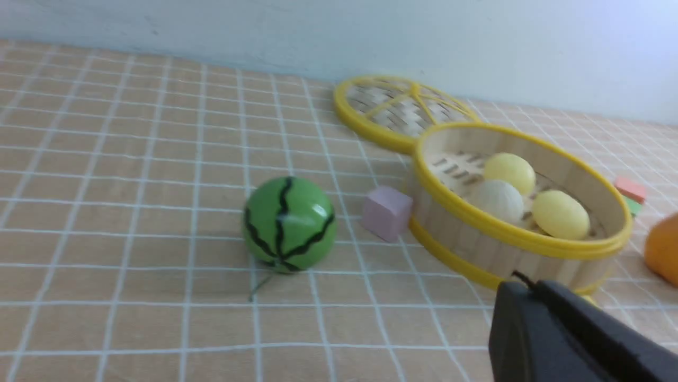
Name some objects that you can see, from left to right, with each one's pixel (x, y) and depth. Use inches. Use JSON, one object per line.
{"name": "green striped watermelon", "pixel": [289, 223], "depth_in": 13.9}
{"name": "pink block", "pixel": [386, 211], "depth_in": 17.4}
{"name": "yellow woven basket lid", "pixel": [391, 113], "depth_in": 25.2}
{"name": "round bamboo basket", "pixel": [448, 159], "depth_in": 22.4}
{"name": "pale round vegetable", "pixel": [499, 199], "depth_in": 17.8}
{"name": "pale round vegetable", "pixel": [513, 169], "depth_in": 20.1}
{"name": "pale round vegetable", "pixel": [558, 214], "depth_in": 18.4}
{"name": "orange object", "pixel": [634, 191], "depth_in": 22.6}

